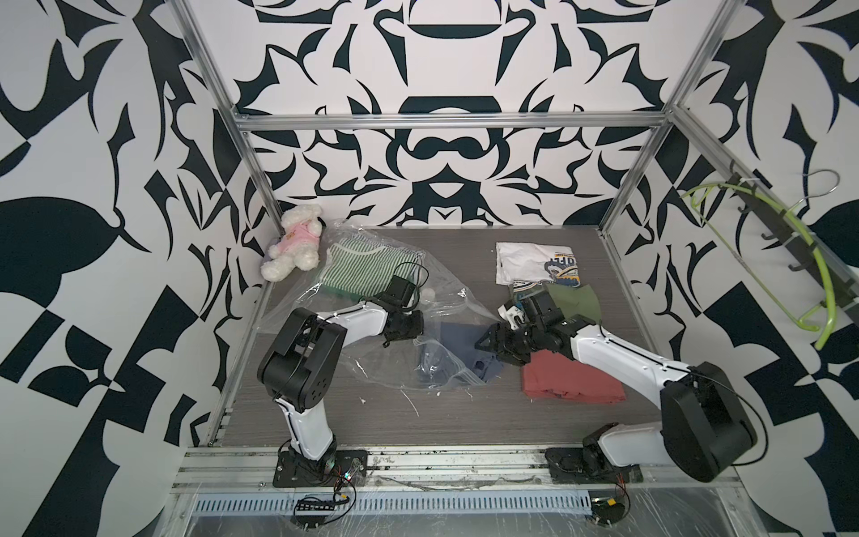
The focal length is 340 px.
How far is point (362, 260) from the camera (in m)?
1.089
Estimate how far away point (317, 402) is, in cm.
50.6
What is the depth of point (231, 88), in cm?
88.4
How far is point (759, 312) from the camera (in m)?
0.688
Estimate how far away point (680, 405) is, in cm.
42.7
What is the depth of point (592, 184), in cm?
113.5
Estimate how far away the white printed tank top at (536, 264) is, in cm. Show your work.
Edges: (496, 261), (577, 266)
Actual span ≈ 25.8 cm
Span in the image = √((577 − 496)² + (266 − 261)²) = 81 px
Depth = focal length × actual span ÷ span in the image = 340 × 25.8 ÷ 81 = 108.3 cm
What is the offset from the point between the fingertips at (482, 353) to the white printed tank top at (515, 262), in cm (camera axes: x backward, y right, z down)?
-27.1, 14.8, -22.6
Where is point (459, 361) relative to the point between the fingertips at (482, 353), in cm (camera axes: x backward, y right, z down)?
2.4, -6.1, 1.4
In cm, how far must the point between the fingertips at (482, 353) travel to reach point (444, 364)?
10.4
